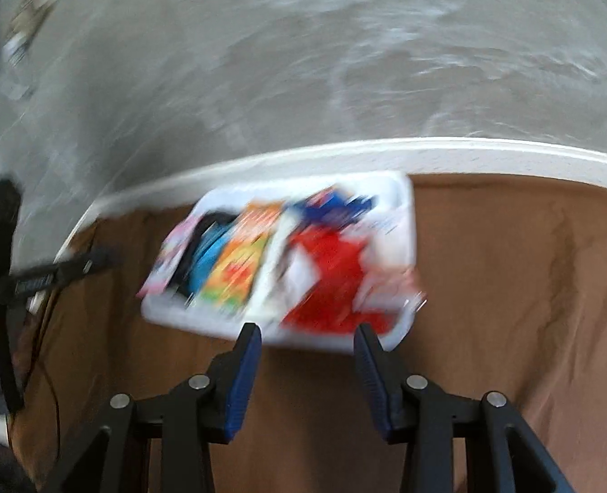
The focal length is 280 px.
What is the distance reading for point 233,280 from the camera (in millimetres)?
241

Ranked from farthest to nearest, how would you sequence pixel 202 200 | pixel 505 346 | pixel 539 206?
pixel 202 200
pixel 539 206
pixel 505 346

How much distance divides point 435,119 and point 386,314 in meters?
0.221

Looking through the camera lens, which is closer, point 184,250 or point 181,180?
point 184,250

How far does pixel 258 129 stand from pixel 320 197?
0.416 feet

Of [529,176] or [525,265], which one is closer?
[525,265]

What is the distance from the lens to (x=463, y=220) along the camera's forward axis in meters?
0.260

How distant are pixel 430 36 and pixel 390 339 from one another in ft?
0.901

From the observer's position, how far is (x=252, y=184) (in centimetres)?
37.7

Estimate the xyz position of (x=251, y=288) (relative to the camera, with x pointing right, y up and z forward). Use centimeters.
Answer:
(-4.7, -3.8, 24.2)

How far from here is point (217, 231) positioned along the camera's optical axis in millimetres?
299

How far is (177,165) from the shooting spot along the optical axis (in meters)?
0.399

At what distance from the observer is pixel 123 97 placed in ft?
0.990

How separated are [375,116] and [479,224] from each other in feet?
0.536

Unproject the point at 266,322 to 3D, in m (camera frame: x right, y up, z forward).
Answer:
(-0.031, -0.064, 0.228)

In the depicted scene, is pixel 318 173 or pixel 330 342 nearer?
pixel 330 342

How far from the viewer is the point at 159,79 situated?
27.8 centimetres

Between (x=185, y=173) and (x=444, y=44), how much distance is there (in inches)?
15.75

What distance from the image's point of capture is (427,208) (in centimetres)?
28.3

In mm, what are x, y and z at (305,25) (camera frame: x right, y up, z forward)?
(1, 217, 208)

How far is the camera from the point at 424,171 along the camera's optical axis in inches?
11.77

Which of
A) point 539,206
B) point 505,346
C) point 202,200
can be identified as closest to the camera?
point 505,346

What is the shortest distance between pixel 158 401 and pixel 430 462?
0.077 metres
